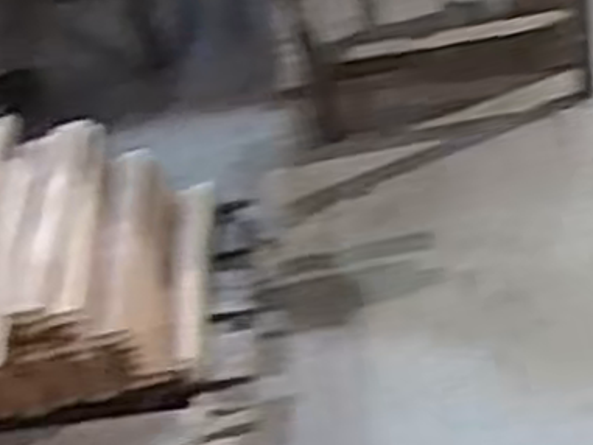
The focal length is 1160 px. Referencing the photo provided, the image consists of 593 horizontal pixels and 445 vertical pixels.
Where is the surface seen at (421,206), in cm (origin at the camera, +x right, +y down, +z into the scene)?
(21.3, -2.8, 196.6)

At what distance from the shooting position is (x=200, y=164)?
2.28 metres

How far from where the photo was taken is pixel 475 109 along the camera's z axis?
2.13 metres

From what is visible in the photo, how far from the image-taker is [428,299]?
1847 mm

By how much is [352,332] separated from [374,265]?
5.62 inches

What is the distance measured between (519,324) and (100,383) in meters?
0.63

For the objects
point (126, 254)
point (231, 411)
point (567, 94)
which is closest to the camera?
point (231, 411)

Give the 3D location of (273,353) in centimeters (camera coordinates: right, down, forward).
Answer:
(-3.5, 20.6, 181.3)

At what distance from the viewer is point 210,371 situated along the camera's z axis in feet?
5.60

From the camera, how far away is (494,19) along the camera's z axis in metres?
2.05

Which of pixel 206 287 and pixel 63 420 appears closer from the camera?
pixel 63 420

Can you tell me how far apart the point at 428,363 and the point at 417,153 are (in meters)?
0.46

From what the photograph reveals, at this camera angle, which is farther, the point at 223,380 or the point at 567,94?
the point at 567,94

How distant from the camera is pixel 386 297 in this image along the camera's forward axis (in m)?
1.88

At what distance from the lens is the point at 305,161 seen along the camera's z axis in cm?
216.2

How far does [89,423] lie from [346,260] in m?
0.52

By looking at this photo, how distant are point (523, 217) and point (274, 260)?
0.43 m

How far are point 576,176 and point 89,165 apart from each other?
0.79 meters

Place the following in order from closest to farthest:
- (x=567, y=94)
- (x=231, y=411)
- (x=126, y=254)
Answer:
(x=231, y=411)
(x=126, y=254)
(x=567, y=94)

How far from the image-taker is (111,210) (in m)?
1.92

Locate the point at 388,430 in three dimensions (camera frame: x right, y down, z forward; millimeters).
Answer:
(134, 302, 1667)

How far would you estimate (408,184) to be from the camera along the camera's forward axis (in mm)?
1978

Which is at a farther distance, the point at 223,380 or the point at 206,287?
the point at 206,287
